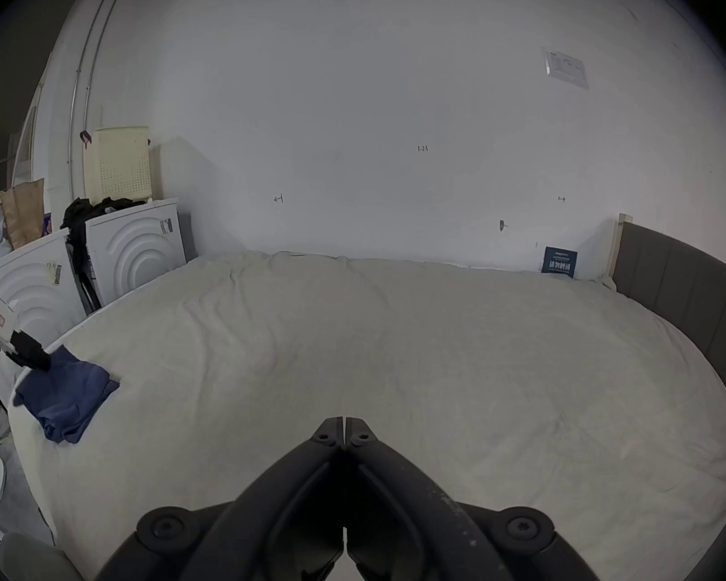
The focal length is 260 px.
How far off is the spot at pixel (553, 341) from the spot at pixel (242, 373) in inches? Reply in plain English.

Looks like 24.6 inches.

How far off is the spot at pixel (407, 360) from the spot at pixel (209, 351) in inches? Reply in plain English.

Looks like 14.7 inches.

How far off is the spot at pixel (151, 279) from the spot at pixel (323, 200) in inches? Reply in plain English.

Looks like 36.8 inches.

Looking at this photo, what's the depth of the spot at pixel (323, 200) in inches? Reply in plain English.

The camera is 42.5 inches from the spot at pixel (323, 200).

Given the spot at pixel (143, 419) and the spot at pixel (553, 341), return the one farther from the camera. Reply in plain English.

The more distant is the spot at pixel (553, 341).

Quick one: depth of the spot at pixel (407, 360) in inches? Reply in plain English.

It's about 16.8 inches away.

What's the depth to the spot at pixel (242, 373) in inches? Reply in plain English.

15.0 inches from the camera.

